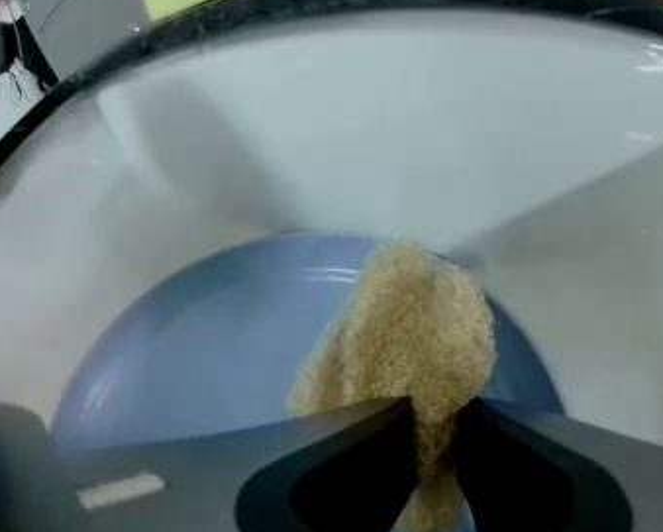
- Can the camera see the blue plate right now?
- yep
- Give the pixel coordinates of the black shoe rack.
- black shoe rack not found
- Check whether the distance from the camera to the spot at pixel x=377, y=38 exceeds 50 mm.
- yep
